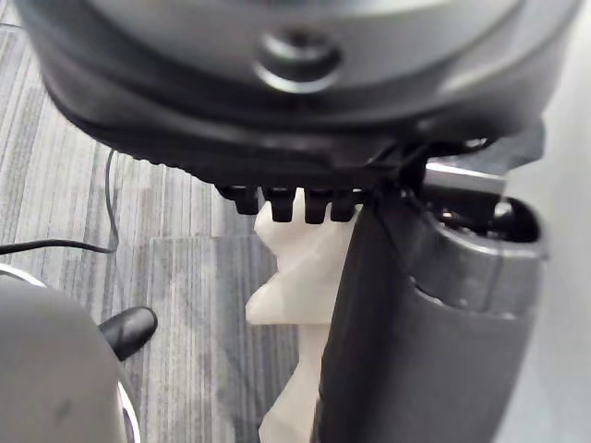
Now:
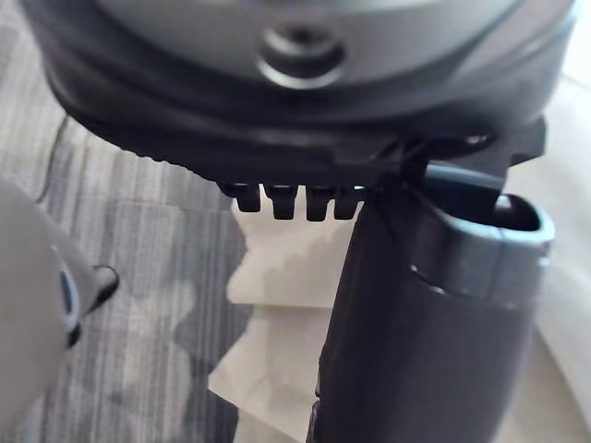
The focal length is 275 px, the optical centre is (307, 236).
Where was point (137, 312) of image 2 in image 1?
[176, 352]
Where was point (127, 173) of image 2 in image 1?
[156, 208]
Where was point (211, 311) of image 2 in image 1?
[251, 344]
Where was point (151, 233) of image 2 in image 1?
[184, 266]
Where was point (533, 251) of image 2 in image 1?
moved
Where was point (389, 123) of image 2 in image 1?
on the gripper
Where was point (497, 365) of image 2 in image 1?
moved
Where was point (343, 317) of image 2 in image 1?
on the gripper
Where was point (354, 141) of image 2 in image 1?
on the gripper
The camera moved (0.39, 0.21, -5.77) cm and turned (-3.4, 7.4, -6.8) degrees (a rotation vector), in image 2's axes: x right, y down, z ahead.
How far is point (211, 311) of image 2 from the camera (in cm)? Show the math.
In image 1: (251, 344)
Lens distortion: small
Corrected for the turn = (251, 344) rotated by (3.4, -7.4, 6.8) degrees = (203, 320)
Disparity in y = 320 - 311 = 9 px, too small to triangulate
Estimated depth ≈ 61.8 cm
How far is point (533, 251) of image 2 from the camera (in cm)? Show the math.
In image 1: it moved, so can't triangulate
Estimated depth ≈ 4.8 cm
